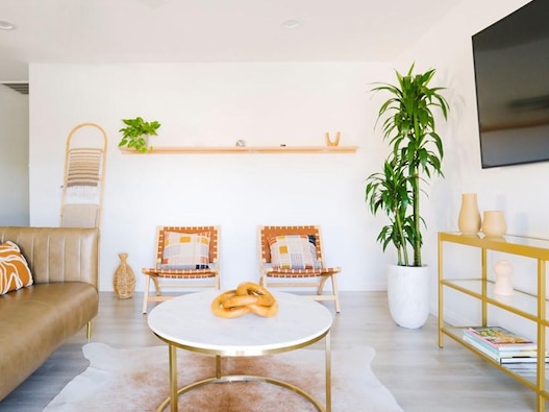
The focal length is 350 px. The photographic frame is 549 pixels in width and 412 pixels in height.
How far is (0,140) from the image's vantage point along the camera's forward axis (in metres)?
4.56

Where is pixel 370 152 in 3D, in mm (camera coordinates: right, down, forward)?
(1040, -574, 3875)

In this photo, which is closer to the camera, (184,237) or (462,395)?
(462,395)

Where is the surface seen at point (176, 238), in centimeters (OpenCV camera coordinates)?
(-97, 32, 344)

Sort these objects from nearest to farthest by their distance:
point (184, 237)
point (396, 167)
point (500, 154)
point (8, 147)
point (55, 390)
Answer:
point (55, 390) < point (500, 154) < point (396, 167) < point (184, 237) < point (8, 147)

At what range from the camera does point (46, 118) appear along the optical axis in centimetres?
379

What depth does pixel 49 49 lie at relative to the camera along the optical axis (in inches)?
134

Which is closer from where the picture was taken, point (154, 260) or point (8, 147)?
point (154, 260)

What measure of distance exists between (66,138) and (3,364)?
121 inches

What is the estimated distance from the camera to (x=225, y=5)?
2.67 m

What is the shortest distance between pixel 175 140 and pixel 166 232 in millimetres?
1006

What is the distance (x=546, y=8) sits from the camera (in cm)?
178

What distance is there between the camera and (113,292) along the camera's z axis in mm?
3697

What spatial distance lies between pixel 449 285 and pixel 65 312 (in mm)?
2288

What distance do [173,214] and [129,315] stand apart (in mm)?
1191

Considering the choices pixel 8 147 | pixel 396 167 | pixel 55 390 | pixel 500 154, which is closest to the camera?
pixel 55 390

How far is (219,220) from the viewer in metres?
3.80

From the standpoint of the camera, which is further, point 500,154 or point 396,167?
point 396,167

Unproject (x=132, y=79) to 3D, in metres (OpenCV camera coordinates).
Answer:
(-1.53, -1.36, 3.78)

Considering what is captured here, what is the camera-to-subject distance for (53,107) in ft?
12.4

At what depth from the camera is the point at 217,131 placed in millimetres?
3800

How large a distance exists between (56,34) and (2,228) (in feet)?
6.06

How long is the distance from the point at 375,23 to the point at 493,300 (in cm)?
233
